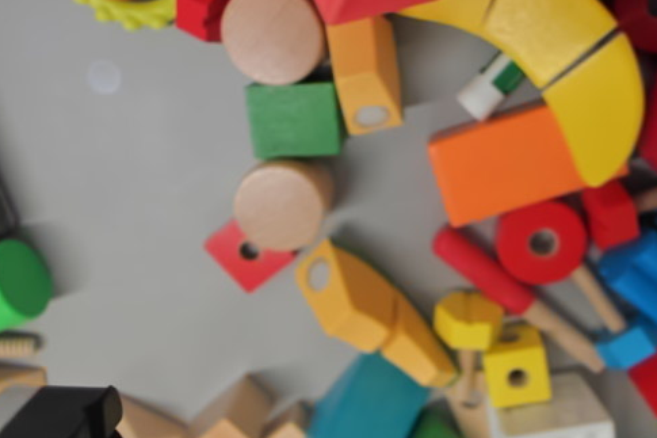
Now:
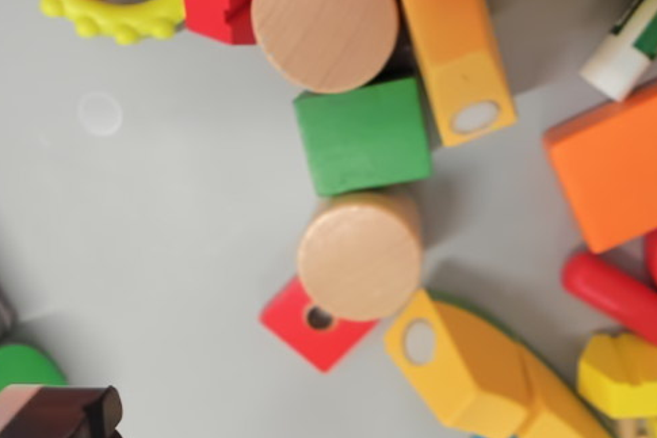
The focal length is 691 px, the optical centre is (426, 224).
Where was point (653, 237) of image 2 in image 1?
[499, 223]
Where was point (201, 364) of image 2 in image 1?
[155, 275]
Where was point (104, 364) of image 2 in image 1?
[83, 266]
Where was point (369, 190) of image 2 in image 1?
[293, 158]
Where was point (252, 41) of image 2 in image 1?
[220, 41]
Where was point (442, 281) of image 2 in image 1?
[345, 236]
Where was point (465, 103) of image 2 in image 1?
[362, 105]
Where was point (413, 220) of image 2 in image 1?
[324, 185]
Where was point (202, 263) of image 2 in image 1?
[165, 198]
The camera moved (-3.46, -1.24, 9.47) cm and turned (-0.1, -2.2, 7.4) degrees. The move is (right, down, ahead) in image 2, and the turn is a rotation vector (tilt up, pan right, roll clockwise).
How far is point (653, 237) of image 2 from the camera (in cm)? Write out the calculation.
Same point in image 1: (499, 223)
Lens distortion: small
Without the rotation = (499, 223) rotated by (0.1, 2.2, -7.4) degrees = (525, 211)
Parallax in x = 525 - 653 = -128 px
Pixels from centre = 525 - 426 = 99 px
Depth = (focal length × move right - pixels from centre × move ahead) / parallax = (691 × (-3.46) - 99 × 9.47) / (-128) = (-2390.86 - 937.53) / (-128) = -3328.39 / (-128) = 26.0 cm
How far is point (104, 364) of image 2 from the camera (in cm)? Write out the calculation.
Same point in image 1: (83, 266)
Lens distortion: small
Without the rotation = (83, 266) rotated by (0.1, 2.2, -7.4) degrees = (123, 305)
Parallax in y = 305 - 364 = -59 px
Pixels from centre = 305 - 224 = 81 px
Depth = (focal length × move down - pixels from centre × move ahead) / parallax = (691 × (-1.24) - 81 × 9.47) / (-59) = (-856.84 - 767.07) / (-59) = -1623.91 / (-59) = 27.5 cm
